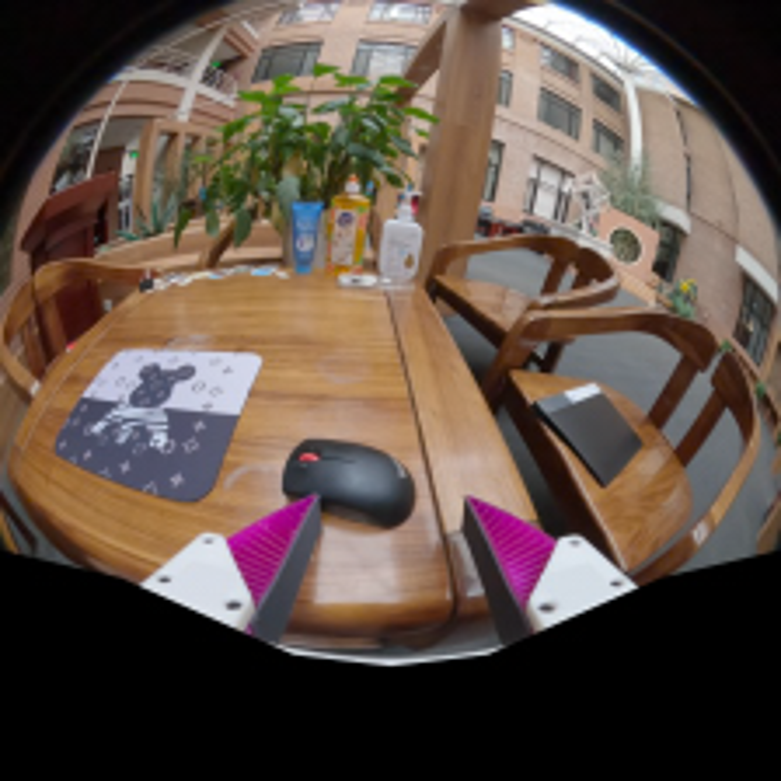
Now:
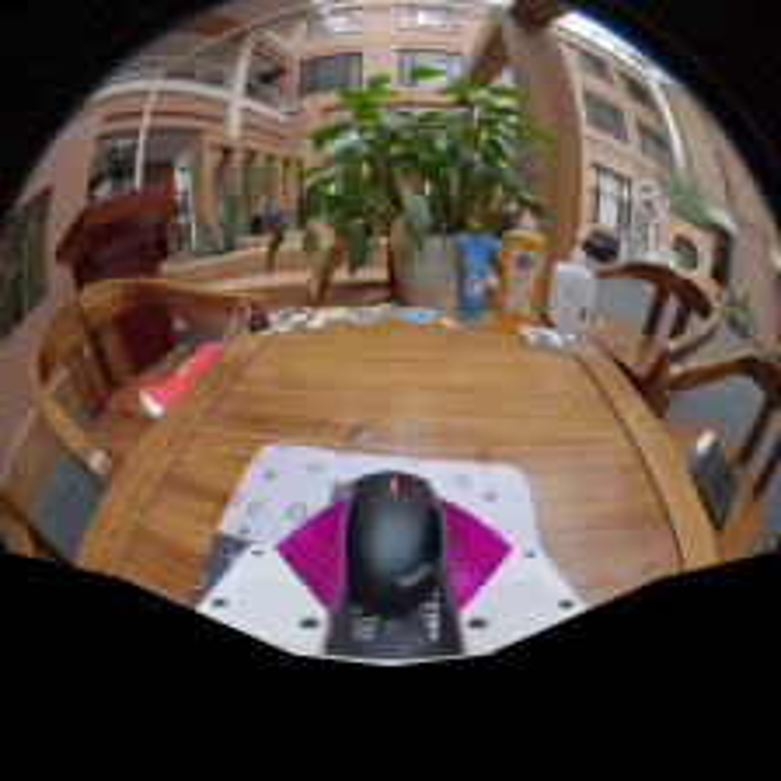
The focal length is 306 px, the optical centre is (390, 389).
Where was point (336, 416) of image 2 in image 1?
[164, 333]
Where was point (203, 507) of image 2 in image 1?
[79, 387]
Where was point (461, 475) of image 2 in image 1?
[216, 359]
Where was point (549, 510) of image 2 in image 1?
[269, 382]
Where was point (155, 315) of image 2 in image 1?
[87, 293]
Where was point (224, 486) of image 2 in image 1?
[92, 375]
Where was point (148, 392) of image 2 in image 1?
[73, 348]
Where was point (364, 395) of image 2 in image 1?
[187, 321]
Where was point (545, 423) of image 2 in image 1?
[309, 332]
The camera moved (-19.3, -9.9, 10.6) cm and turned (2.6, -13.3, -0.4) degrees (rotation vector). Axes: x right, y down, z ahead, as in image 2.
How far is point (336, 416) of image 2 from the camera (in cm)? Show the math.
In image 1: (164, 333)
Lens distortion: too large to triangulate
Estimated depth ≈ 33.0 cm
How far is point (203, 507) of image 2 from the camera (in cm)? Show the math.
In image 1: (79, 387)
Lens distortion: too large to triangulate
Estimated depth ≈ 22.3 cm
